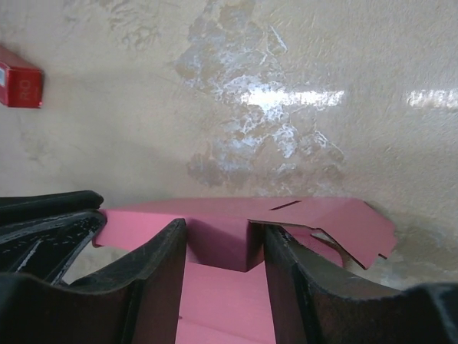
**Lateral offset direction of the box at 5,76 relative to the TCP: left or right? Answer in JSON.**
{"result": "left"}

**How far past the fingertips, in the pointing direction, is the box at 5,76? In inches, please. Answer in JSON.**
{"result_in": 9.6}

